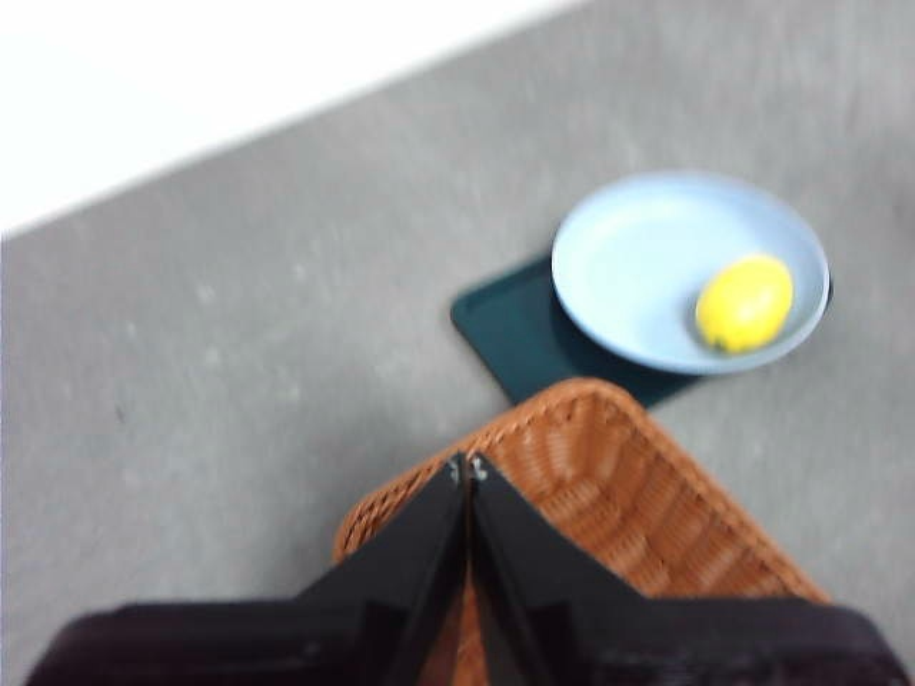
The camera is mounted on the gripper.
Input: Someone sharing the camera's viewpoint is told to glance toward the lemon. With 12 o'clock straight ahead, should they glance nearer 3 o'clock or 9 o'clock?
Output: 3 o'clock
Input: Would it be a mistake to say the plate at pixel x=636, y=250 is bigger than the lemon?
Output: no
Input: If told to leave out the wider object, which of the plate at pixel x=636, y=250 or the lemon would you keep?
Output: the lemon
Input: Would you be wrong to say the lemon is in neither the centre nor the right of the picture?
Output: yes
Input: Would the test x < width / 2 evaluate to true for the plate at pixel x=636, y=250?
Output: no
